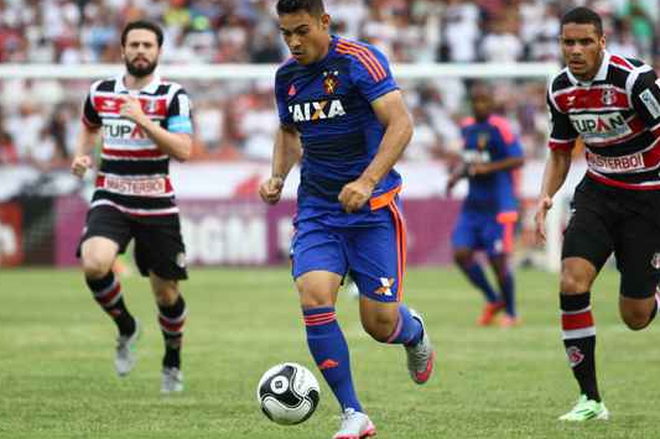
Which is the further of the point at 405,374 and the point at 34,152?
the point at 34,152

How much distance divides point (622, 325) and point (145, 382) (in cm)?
1120

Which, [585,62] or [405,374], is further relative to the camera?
[405,374]

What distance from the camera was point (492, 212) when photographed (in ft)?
118

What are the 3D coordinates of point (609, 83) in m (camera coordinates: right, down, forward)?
(1.67, -0.81, 19.39)

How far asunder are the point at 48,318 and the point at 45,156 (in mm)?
18692

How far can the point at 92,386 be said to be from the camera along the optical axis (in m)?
24.0

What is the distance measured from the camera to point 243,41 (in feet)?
200

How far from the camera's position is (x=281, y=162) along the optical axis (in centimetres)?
1931

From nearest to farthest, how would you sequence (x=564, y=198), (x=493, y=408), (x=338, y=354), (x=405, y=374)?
1. (x=338, y=354)
2. (x=493, y=408)
3. (x=405, y=374)
4. (x=564, y=198)

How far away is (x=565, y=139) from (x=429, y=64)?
37435 millimetres

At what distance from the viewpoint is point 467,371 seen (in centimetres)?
2590

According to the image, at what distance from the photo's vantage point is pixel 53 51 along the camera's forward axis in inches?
2436

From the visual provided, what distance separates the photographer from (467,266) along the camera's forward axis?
36.2 metres

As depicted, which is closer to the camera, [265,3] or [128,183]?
[128,183]

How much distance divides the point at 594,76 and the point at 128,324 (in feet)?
19.3

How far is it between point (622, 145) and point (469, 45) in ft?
134

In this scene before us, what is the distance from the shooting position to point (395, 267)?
59.9 feet

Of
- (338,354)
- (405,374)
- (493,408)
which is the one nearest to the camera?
(338,354)

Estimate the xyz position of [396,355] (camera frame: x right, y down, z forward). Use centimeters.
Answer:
(59, 121, 2890)

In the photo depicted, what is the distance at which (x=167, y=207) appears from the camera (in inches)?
920

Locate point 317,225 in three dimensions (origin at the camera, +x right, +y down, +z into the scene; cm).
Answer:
(-7, 3, 1822)

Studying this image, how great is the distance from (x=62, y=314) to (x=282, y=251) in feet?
58.0
